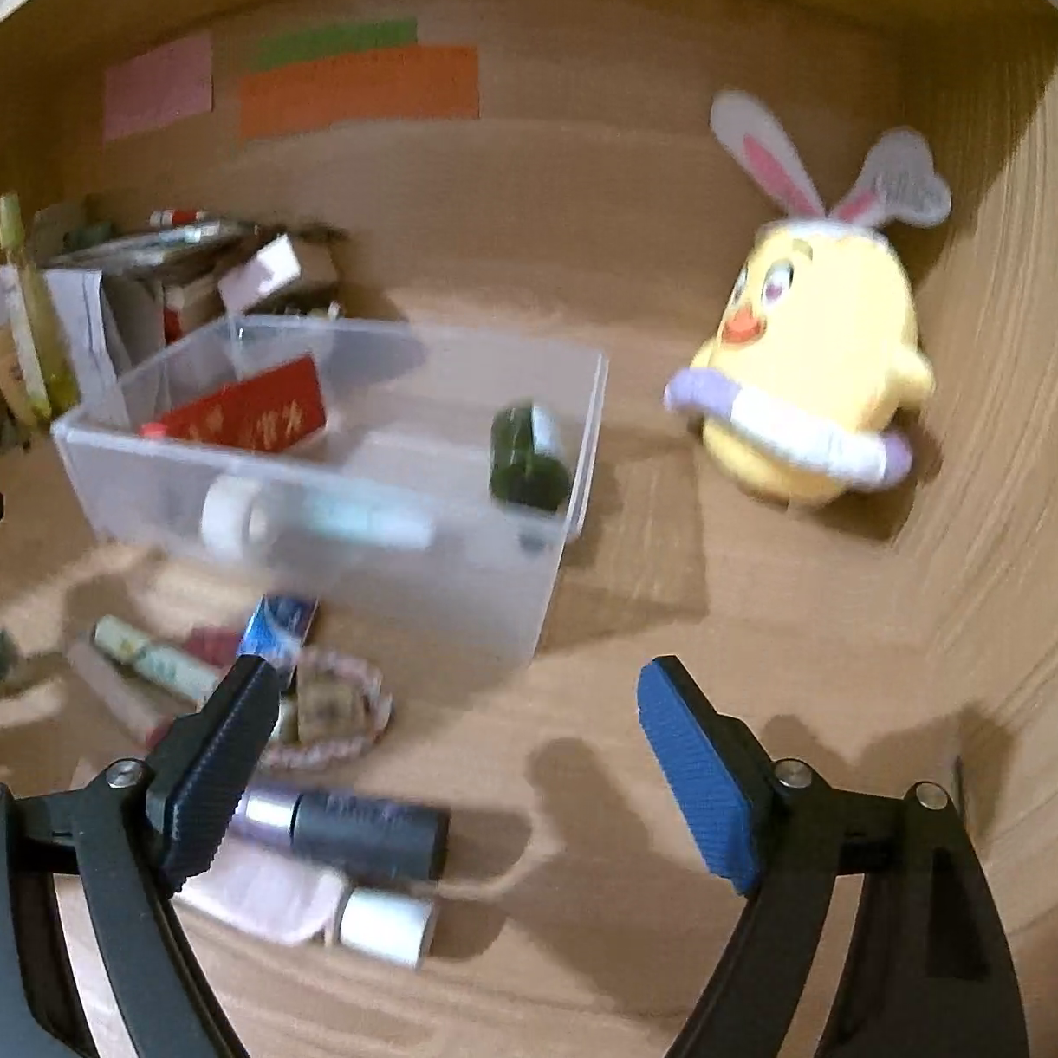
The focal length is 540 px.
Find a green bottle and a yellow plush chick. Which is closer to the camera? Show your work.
Green bottle: pixel (529, 472), depth ≈ 25.4 cm
Yellow plush chick: pixel (818, 332), depth ≈ 21.5 cm
Comparison: 21.5 < 25.4
Closer: yellow plush chick
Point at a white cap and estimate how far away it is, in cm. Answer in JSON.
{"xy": [389, 926], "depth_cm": 11.5}
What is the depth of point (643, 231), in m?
0.332
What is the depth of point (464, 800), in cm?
16.6
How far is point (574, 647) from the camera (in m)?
0.218
